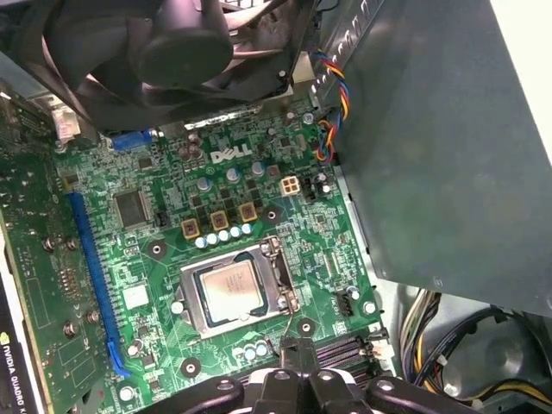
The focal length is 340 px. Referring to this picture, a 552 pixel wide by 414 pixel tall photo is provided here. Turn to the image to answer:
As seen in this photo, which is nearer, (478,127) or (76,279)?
(478,127)

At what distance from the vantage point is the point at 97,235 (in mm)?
209

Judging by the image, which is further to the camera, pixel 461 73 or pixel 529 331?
pixel 529 331

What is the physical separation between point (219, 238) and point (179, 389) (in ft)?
0.309

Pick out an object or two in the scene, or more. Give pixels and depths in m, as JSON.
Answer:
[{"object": "black fan", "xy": [177, 44], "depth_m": 0.114}, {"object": "cpu", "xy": [235, 291], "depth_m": 0.209}, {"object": "motherboard", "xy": [164, 185], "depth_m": 0.218}]

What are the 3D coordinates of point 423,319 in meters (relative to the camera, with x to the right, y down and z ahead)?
(0.092, 0.068, 0.212)

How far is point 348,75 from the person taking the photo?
0.626 feet

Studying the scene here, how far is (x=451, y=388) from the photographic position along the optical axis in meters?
0.234

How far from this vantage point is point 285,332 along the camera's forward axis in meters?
0.216

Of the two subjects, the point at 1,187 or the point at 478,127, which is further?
the point at 1,187

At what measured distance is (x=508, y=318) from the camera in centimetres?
24.5

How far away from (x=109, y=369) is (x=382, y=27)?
21.9 cm

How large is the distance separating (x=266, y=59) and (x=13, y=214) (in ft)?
0.423

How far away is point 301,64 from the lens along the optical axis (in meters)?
0.206

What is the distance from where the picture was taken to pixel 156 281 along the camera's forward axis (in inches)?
8.30

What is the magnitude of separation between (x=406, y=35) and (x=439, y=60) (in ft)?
0.072

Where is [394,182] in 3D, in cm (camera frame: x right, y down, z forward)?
(6.1, -1.5, 17.7)

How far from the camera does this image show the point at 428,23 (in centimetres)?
12.0
